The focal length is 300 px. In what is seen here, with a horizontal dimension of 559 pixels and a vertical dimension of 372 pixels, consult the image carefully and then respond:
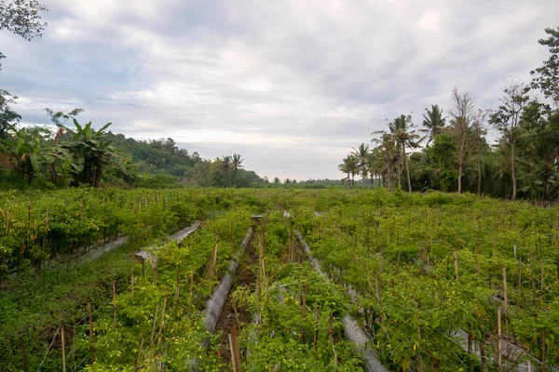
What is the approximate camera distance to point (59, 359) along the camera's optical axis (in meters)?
3.05

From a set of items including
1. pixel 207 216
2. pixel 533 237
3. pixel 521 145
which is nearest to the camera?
pixel 533 237

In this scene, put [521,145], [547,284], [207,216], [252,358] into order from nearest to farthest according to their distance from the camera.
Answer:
1. [252,358]
2. [547,284]
3. [207,216]
4. [521,145]

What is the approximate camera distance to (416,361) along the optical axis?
272 cm

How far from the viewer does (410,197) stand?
1717 cm

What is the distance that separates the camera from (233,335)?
1827 mm

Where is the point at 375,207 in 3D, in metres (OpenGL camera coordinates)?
(4.59, -1.04, -14.07)

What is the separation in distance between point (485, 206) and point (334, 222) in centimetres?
845

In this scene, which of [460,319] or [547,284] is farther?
[547,284]

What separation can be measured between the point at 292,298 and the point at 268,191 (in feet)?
76.6

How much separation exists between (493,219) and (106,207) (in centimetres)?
1032

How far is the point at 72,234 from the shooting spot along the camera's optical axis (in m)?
5.34

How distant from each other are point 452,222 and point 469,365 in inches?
244

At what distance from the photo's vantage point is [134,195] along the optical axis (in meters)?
10.9

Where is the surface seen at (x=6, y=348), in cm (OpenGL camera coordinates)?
(-285, -170, -309)

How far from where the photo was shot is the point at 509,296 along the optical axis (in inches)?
143

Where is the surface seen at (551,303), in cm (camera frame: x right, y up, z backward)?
(285, -124, -310)

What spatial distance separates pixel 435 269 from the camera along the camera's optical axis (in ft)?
14.1

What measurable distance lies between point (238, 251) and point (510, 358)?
17.3ft

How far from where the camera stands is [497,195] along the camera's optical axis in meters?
27.9

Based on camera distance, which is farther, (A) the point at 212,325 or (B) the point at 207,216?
(B) the point at 207,216

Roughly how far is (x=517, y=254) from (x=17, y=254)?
8288 mm

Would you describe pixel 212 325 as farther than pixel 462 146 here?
No
